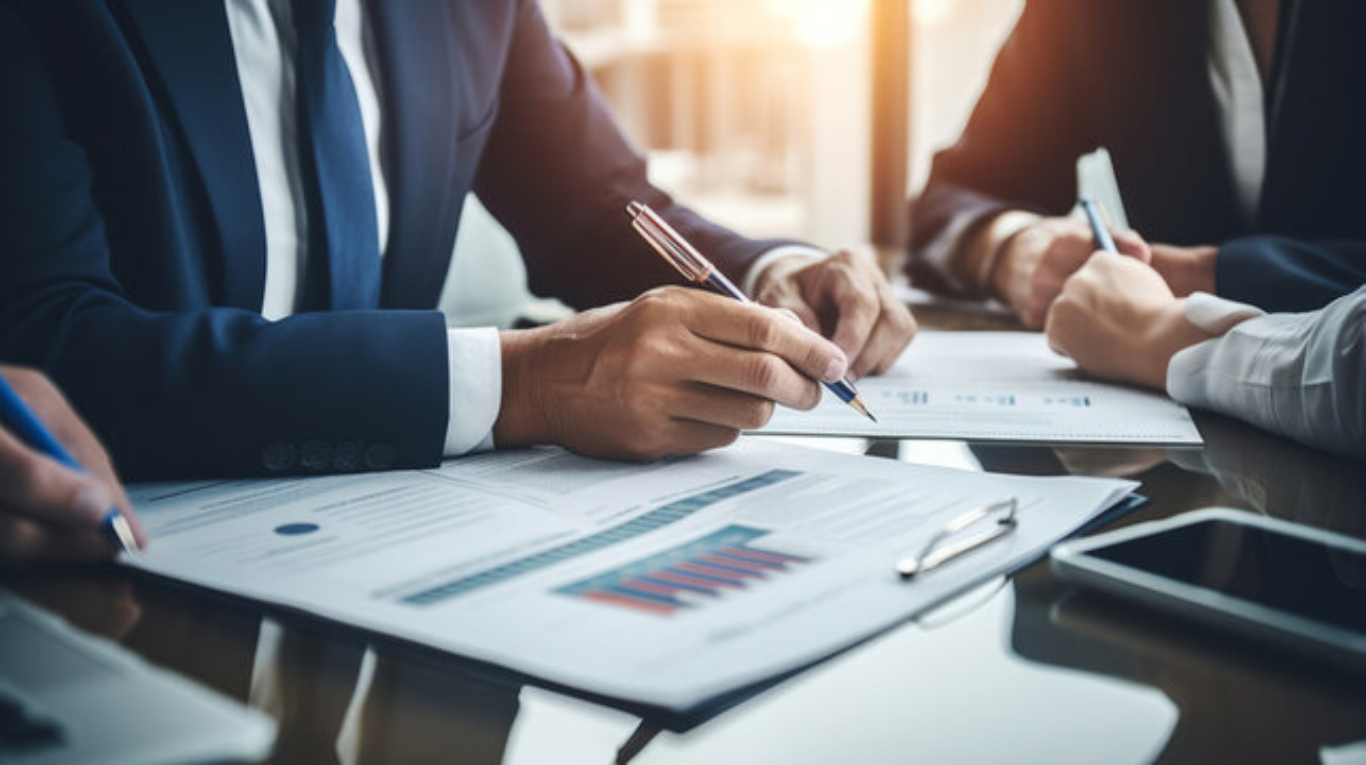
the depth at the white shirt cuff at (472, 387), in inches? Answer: 24.4
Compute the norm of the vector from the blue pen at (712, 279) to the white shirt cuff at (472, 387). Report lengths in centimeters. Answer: 12.0
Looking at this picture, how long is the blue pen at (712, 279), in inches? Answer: 5.8
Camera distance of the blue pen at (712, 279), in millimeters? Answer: 659
